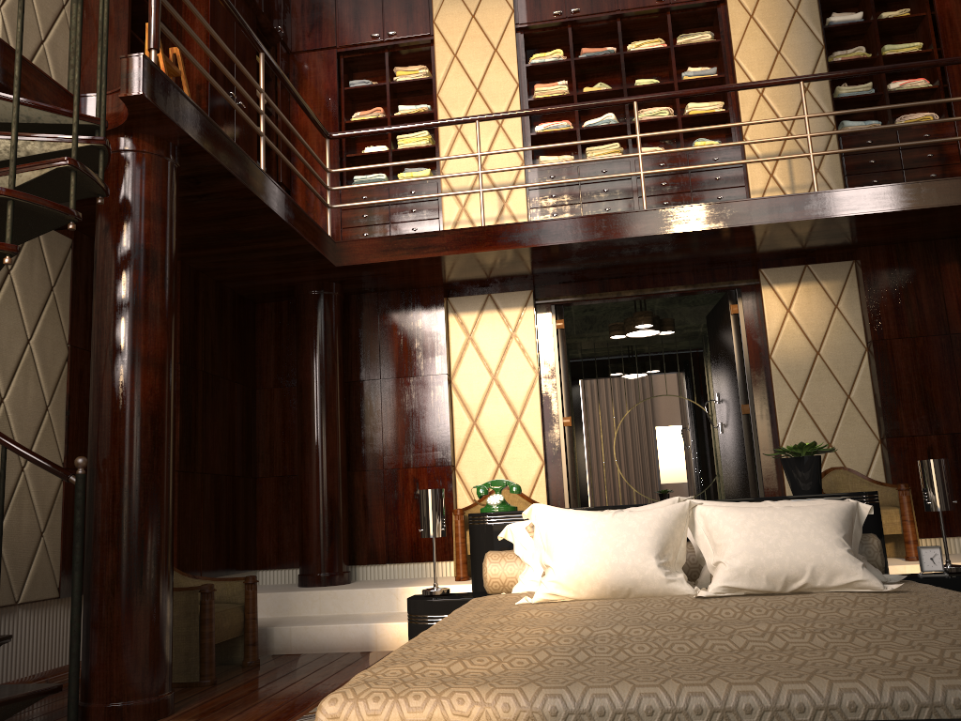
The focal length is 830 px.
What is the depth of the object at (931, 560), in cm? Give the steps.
Edge pixels: (933, 546), (933, 577)
Physical size ≈ 10.5 cm
Apparent size = 577 - 546 = 31 px
Distance = focal length * physical size / apparent size = 830 * 10.5 / 31 = 281.1 cm
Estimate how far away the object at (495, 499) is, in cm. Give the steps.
Edge pixels: (475, 491), (521, 491)
Physical size ≈ 18.6 cm
Apparent size = 521 - 475 = 46 px
Distance = focal length * physical size / apparent size = 830 * 18.6 / 46 = 335.6 cm
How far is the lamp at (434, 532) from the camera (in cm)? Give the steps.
Edge pixels: (431, 489), (435, 596)
Physical size ≈ 40.6 cm
Apparent size = sqrt((435 - 431)^2 + (596 - 489)^2) = 107 px
Distance = focal length * physical size / apparent size = 830 * 40.6 / 107 = 314.9 cm
